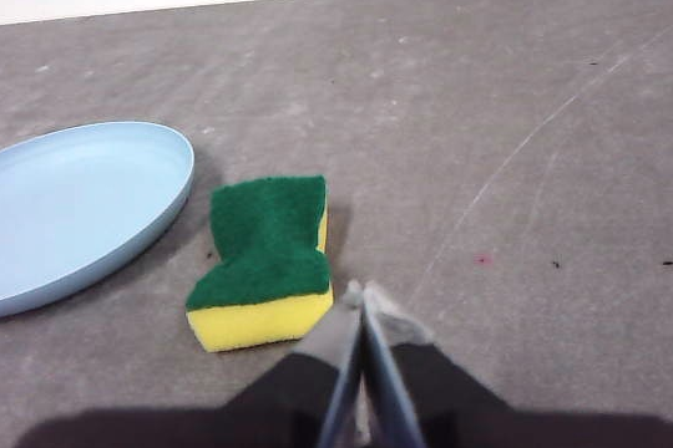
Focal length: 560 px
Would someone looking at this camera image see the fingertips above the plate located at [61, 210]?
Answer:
no
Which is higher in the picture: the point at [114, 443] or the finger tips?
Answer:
the finger tips
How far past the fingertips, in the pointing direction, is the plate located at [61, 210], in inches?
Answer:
9.6in
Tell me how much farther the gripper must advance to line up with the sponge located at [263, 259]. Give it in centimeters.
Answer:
12.7cm
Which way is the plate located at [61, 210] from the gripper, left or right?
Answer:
left
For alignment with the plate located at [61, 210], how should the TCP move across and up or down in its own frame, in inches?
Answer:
8.2in left, 3.2in down
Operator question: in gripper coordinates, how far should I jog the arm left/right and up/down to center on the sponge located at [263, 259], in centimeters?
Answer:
4.8cm left, 5.6cm down
